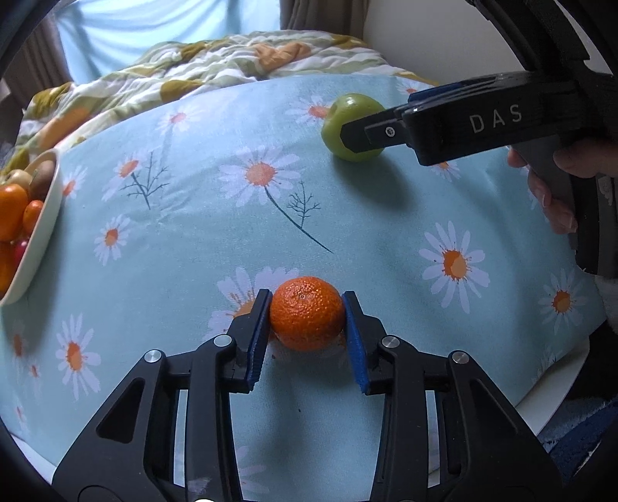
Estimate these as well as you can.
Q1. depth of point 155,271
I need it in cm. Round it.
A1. About 13 centimeters from the camera.

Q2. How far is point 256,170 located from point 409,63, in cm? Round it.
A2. It comes to 100 centimeters.

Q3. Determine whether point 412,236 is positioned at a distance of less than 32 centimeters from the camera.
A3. yes

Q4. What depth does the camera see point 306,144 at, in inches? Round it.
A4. Around 7 inches.

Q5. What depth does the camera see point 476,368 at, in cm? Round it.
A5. Around 5 centimeters.

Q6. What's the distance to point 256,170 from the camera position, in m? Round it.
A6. Approximately 0.17 meters.

